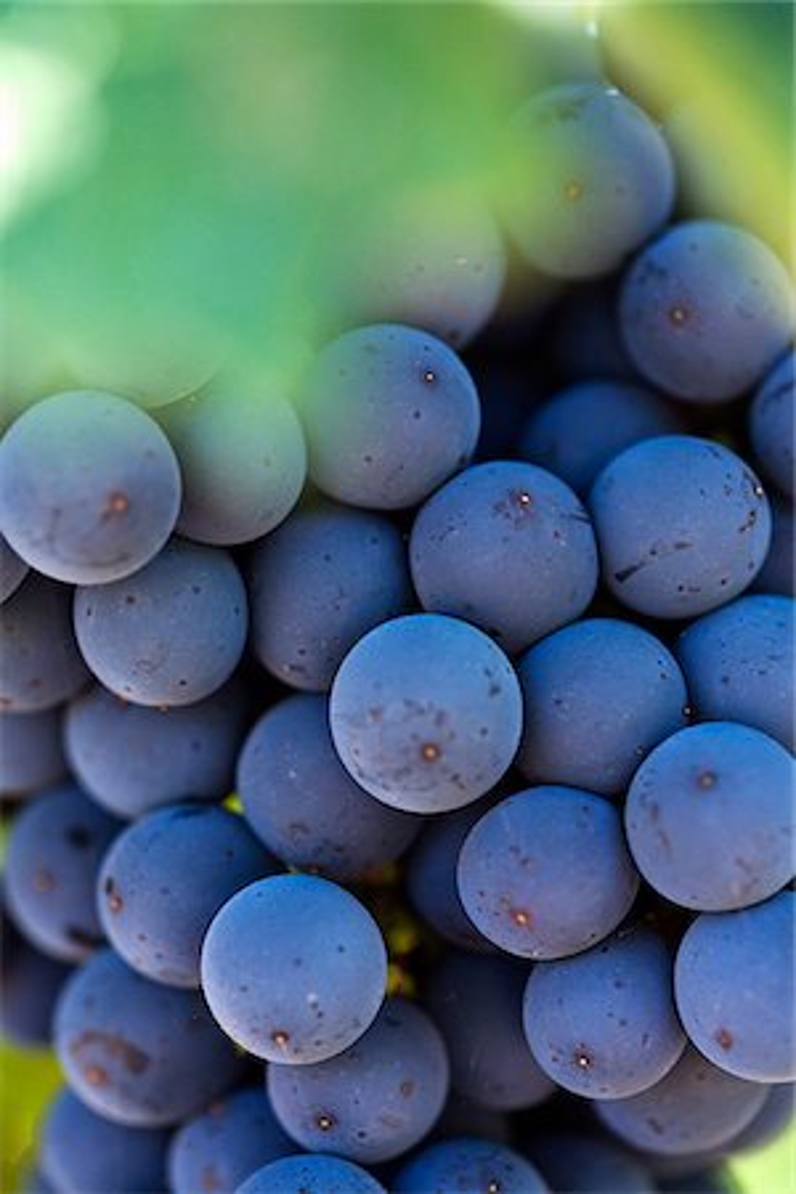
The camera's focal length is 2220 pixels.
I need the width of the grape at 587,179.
0.5 in
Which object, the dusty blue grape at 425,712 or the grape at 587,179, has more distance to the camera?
the grape
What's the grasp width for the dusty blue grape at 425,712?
0.5 in
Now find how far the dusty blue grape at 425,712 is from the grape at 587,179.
1.9 in
